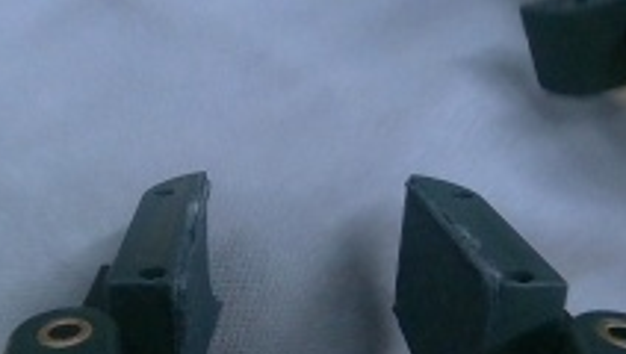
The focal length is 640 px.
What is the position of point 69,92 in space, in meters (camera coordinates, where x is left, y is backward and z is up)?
(0.070, -0.179, 0.024)

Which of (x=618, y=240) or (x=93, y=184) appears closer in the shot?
(x=93, y=184)

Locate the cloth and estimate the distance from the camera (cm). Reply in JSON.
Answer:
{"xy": [107, 78], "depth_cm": 18.6}

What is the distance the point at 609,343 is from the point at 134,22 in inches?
6.79

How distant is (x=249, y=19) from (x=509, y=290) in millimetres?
161

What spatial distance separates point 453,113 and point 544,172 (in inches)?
1.29

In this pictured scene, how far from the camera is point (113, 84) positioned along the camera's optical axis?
0.185 m

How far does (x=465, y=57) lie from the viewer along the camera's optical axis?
0.739 ft

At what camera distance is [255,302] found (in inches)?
5.84

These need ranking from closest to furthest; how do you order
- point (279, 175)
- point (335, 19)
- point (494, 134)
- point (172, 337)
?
point (172, 337) < point (279, 175) < point (494, 134) < point (335, 19)

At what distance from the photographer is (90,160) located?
166 mm

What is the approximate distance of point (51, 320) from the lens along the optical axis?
71 mm

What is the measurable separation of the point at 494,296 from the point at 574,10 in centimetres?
9.6

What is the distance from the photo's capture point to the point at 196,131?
0.598ft

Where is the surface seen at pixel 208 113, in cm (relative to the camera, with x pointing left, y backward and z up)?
(3.1, -18.7, 1.9)

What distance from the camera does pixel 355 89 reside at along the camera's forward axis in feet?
0.680

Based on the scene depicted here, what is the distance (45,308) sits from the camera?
129mm

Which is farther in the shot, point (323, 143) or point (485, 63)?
point (485, 63)
